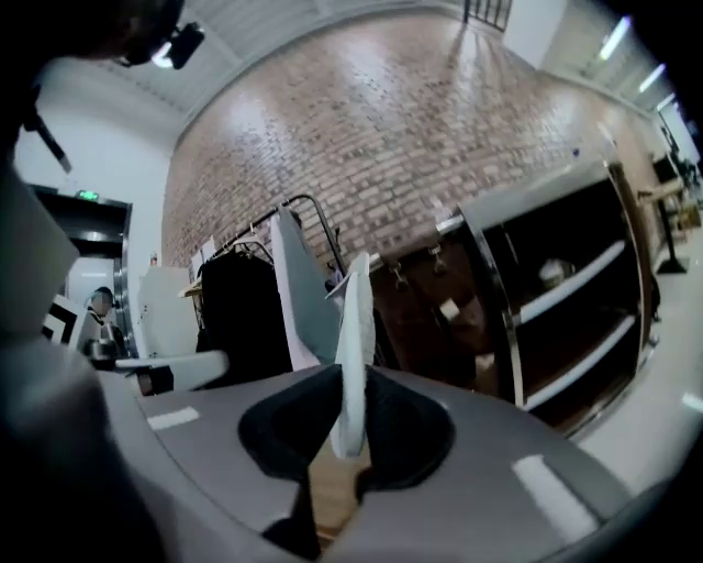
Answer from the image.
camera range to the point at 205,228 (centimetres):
124
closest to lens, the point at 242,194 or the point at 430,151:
point at 430,151
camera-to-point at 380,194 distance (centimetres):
85
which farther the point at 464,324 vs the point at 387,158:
point at 387,158
